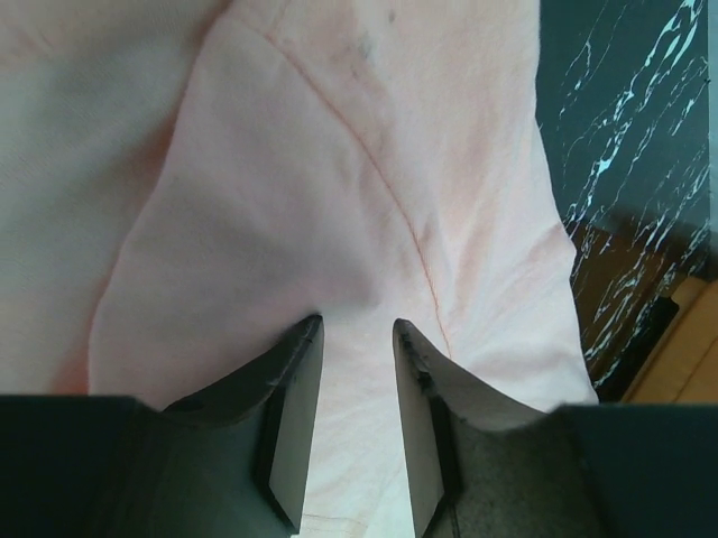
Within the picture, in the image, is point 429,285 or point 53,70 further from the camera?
point 429,285

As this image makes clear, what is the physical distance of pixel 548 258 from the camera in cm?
22.7

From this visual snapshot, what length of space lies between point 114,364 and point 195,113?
66 millimetres

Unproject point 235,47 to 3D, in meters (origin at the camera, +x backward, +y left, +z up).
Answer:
(-0.099, 0.029, 0.051)

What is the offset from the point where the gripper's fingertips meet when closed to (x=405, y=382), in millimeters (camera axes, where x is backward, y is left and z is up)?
(19, -15, -13)

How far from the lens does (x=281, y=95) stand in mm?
109

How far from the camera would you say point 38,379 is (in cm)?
10.2

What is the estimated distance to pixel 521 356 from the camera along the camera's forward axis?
0.257m

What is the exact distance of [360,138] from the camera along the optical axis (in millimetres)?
130

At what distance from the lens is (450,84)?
0.145m

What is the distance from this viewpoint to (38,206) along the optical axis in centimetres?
8.8

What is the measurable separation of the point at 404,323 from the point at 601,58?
163mm

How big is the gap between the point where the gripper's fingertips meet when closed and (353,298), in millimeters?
11

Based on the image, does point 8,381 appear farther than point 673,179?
No

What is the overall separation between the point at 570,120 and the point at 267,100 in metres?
0.160

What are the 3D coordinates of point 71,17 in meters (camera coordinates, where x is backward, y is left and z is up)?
(-0.079, 0.053, 0.047)

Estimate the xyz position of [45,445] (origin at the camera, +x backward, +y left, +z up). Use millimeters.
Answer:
(-32, 23, -13)

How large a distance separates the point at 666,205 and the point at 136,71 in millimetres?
415

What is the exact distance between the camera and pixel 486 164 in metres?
0.167

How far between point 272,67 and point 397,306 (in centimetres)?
9.5

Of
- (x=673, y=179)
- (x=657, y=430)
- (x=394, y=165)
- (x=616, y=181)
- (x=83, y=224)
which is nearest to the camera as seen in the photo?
(x=657, y=430)

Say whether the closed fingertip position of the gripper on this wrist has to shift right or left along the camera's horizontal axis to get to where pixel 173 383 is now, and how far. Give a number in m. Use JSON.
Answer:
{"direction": "left", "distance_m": 0.050}

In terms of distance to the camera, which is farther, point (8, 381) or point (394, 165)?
point (394, 165)

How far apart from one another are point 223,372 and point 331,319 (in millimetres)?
39

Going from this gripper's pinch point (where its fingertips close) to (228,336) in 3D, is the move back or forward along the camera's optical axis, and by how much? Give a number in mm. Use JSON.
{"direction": "back", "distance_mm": 22}

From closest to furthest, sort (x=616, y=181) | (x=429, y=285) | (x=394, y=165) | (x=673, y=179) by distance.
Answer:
(x=394, y=165) → (x=429, y=285) → (x=616, y=181) → (x=673, y=179)

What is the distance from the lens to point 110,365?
0.109m
